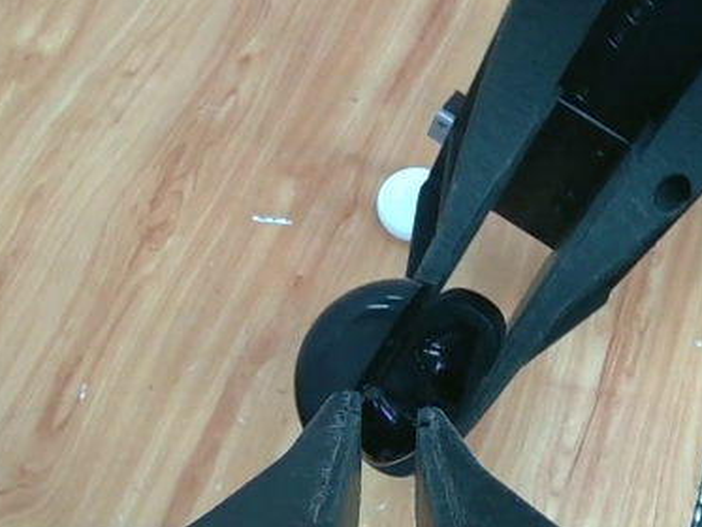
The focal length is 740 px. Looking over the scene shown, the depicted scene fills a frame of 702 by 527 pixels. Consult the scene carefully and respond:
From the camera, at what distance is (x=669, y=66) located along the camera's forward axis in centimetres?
18.3

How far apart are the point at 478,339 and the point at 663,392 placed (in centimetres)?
29.1

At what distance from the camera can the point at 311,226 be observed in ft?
1.58

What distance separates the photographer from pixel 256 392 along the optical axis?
0.43 metres

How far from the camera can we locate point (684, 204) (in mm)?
175

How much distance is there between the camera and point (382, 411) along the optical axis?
0.16m

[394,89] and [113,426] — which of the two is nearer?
[113,426]

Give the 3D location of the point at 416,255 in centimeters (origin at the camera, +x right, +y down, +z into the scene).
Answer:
(2.0, -0.2, 22.0)

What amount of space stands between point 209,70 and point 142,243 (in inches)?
5.65

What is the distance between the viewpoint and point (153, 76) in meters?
0.55

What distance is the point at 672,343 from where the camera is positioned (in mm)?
425

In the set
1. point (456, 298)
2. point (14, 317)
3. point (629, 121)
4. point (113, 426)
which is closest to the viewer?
point (456, 298)

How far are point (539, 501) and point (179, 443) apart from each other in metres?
0.21

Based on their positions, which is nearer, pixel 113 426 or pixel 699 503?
pixel 699 503

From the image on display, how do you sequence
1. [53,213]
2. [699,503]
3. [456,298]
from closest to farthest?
[456,298]
[699,503]
[53,213]

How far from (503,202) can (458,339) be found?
81mm

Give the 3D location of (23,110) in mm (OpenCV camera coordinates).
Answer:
(-232, -108, 542)

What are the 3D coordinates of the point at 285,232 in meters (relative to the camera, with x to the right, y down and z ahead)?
(-0.042, -0.019, 0.480)

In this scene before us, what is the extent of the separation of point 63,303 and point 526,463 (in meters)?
0.30

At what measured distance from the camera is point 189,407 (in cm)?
43.1

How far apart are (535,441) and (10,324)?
328 millimetres

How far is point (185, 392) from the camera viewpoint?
43.6 cm

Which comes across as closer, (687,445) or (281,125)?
(687,445)
